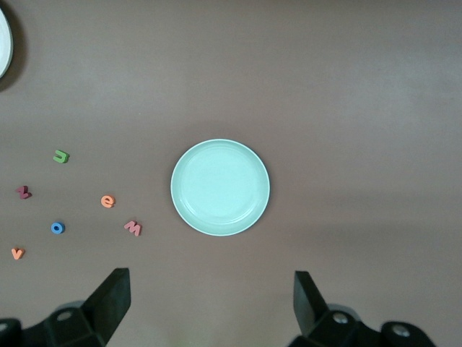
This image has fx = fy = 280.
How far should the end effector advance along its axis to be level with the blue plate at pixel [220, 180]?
41.7 centimeters.
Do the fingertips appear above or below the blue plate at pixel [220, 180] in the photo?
Below.
